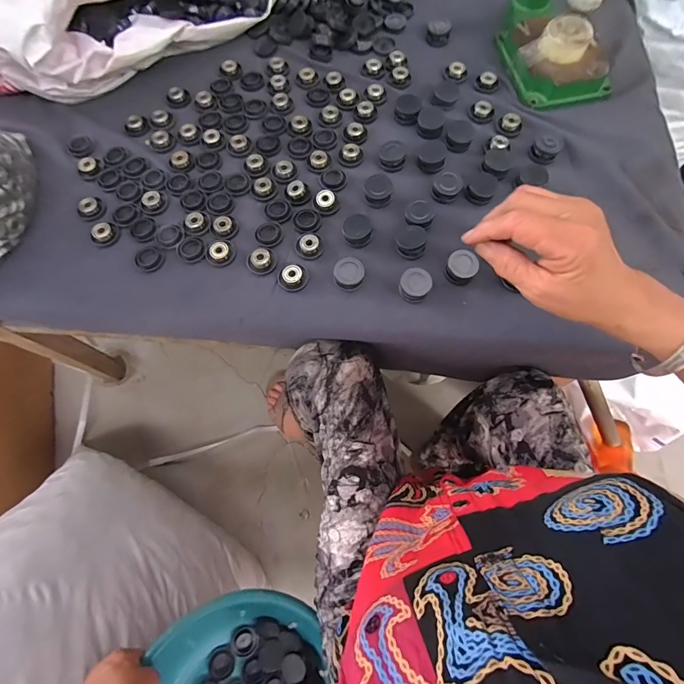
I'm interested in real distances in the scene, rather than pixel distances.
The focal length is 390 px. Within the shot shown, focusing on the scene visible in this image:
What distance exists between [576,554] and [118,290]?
1.566ft

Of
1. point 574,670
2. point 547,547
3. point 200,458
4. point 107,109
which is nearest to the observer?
point 574,670

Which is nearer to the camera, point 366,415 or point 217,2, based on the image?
point 366,415

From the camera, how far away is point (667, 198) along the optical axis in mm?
452

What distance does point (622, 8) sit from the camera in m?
0.56

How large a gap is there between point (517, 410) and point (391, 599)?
10.62 inches

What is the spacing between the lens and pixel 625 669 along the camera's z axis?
161 millimetres

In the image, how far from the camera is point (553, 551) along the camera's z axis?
0.24 m

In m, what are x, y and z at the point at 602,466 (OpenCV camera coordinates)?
(0.486, 0.233, 0.723)

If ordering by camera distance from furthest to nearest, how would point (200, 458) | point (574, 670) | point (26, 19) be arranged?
1. point (200, 458)
2. point (26, 19)
3. point (574, 670)

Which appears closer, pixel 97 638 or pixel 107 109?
pixel 97 638

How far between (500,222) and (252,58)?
506mm

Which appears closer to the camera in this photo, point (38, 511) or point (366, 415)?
point (366, 415)

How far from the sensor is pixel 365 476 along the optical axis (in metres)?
0.44

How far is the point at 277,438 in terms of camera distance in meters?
0.85

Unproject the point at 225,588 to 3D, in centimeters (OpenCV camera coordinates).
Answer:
(-18.7, 39.6, 62.1)

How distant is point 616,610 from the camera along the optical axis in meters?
0.19

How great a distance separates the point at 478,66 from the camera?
1.764 feet

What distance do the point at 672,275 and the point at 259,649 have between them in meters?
0.67

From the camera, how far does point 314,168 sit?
1.597 feet

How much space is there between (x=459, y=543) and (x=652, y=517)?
12.9 centimetres

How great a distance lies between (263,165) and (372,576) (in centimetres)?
46.7

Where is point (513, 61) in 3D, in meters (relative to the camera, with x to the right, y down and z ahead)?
(0.235, -0.383, 0.529)
